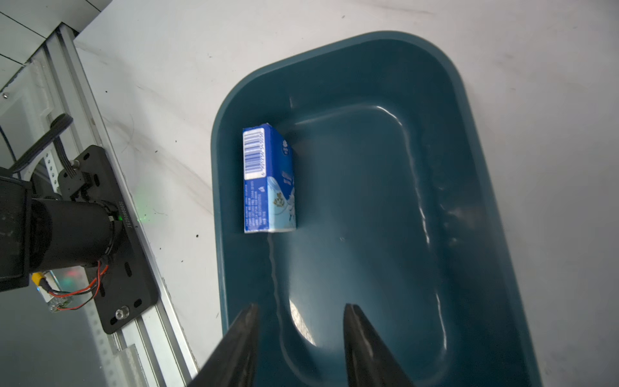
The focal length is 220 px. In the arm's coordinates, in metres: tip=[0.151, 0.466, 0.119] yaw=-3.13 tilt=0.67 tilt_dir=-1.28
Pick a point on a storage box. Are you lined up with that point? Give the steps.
Storage box: pixel (469, 187)
Where the gripper would land if it went straight down: (326, 276)
Offset right in the picture: about 0.090 m
Offset up in the picture: about 0.059 m
Picture right, in the arm's axes = (cos(yaw), sin(yaw)) = (cos(-3.13), sin(-3.13)) = (-1.000, -0.012)
Picture up, in the arm's axes = (-sin(yaw), cos(yaw)) = (0.012, -1.000)
Move = offset right * picture right + offset up * picture up = 0.090 * (-1.000, -0.012) + 0.059 * (0.012, -1.000) = (-0.089, -0.060) m
Target = tip + move = (0.151, 0.466) + (-0.089, -0.060) = (0.062, 0.406) m
Length of the move = sqrt((-0.089)^2 + (-0.060)^2) = 0.107 m
Lined up (within 0.02 m)? 0.107 >= 0.02, so no
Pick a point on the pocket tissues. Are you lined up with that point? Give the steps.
Pocket tissues: pixel (268, 181)
Where the gripper would land if it went straight down: (326, 276)
Offset right in the picture: about -0.035 m
Offset up in the picture: about 0.068 m
Picture right, in the arm's axes = (cos(yaw), sin(yaw)) = (cos(-3.13), sin(-3.13)) = (-1.000, -0.012)
Picture up, in the arm's axes = (-sin(yaw), cos(yaw)) = (0.012, -1.000)
Move = offset right * picture right + offset up * picture up = -0.035 * (-1.000, -0.012) + 0.068 * (0.012, -1.000) = (0.036, -0.068) m
Target = tip + move = (0.151, 0.466) + (0.036, -0.068) = (0.187, 0.398) m
Length of the move = sqrt(0.036^2 + (-0.068)^2) = 0.077 m
Lined up (within 0.02 m)? 0.077 >= 0.02, so no
